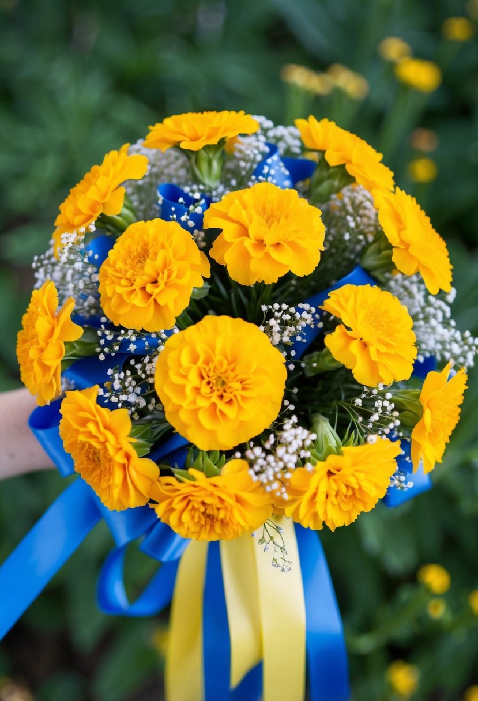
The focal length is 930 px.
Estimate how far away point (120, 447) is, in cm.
42.5
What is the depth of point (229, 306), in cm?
48.6
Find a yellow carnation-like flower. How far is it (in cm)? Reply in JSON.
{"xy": [220, 382], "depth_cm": 41.0}
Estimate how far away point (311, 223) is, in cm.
43.3
